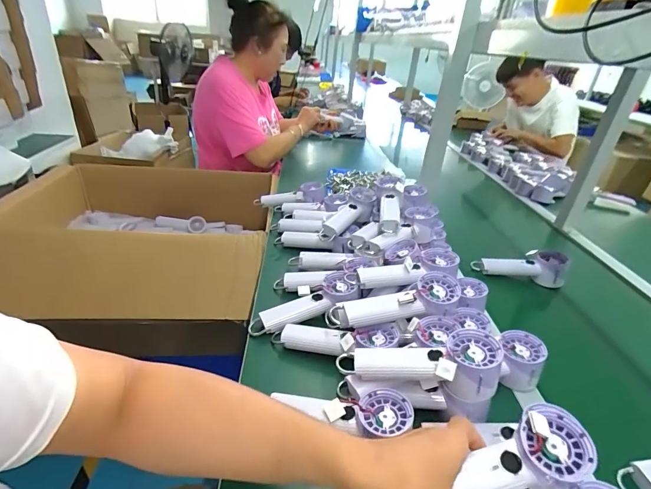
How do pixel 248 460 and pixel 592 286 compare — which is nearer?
pixel 248 460

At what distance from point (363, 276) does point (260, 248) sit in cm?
36.5

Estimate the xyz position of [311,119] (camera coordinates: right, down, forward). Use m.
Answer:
(-0.057, -0.514, 1.478)

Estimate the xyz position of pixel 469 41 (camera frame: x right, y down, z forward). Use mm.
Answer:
(330, -465, 824)

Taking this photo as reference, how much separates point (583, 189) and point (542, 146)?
113.1 centimetres

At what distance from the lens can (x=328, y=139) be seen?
186.4 cm

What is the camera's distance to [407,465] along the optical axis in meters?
0.30

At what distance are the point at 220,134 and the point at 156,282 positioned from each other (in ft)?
2.06

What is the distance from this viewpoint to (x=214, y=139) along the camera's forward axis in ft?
4.32

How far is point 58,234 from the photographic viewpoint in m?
0.82

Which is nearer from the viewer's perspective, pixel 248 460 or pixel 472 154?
pixel 248 460

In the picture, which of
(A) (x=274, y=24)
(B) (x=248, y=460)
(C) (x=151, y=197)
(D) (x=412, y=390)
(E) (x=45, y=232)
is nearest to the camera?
(B) (x=248, y=460)

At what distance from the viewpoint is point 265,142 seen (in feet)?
4.29

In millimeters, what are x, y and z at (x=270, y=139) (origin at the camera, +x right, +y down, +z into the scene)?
(-201, -383, 1311)

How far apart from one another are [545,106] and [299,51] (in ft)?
5.48

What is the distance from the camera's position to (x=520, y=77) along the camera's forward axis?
1.91 meters

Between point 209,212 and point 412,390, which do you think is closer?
point 412,390

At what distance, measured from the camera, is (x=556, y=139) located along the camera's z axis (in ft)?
6.32

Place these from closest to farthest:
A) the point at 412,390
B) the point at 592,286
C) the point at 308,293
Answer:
the point at 412,390 → the point at 308,293 → the point at 592,286

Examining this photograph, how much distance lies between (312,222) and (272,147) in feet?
1.89

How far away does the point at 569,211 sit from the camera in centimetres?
105.1

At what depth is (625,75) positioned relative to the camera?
36.02 inches

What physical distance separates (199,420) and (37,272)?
74.8 cm
